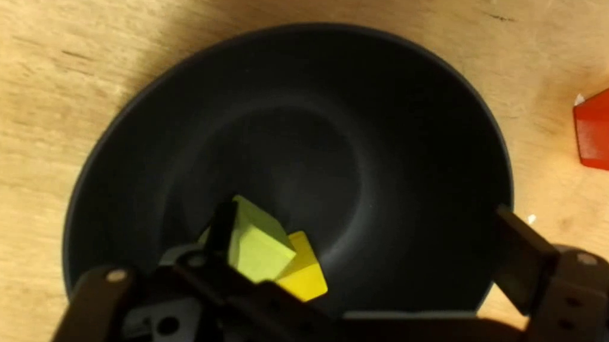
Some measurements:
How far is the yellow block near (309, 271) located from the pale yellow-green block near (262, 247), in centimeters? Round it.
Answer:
4cm
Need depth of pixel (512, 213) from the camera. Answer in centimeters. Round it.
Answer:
15cm
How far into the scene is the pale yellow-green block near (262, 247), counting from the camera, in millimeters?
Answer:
194mm
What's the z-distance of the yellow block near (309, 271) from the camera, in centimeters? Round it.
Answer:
22cm
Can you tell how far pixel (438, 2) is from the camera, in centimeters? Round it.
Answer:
21cm
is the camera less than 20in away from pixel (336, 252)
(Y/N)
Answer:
Y
